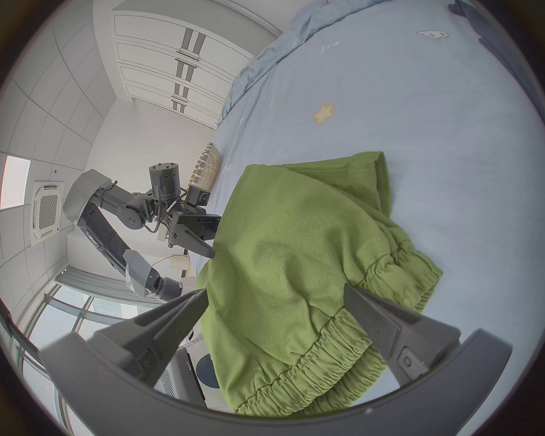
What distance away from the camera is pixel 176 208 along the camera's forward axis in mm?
238

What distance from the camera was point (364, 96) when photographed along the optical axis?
124mm

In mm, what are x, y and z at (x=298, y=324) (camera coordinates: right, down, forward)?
(21, 84, 101)

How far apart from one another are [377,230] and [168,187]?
11.81 inches

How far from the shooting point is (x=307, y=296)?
0.341 feet

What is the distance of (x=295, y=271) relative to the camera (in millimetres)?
110

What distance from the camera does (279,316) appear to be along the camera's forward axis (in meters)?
0.116

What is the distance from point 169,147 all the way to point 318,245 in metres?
3.365

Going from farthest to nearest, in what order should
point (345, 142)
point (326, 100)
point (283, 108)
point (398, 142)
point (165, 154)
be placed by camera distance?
point (165, 154), point (283, 108), point (326, 100), point (345, 142), point (398, 142)

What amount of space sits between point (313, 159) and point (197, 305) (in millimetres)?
183

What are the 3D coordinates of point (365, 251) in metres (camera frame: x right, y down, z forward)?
(0.060, 0.021, 0.083)

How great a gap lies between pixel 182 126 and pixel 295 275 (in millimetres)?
3254

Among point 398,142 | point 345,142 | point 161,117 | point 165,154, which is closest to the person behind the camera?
point 398,142

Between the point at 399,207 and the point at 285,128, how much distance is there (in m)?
0.225

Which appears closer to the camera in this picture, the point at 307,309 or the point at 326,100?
the point at 307,309

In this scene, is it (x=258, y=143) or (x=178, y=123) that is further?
(x=178, y=123)

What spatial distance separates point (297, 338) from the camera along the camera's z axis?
0.098m

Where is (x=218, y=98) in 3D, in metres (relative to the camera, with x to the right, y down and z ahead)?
(-0.629, -1.413, 1.387)

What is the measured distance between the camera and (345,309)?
85mm

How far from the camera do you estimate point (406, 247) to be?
73mm

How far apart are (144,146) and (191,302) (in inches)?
138.71

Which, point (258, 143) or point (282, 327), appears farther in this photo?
point (258, 143)

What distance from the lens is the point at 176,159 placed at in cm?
252.0
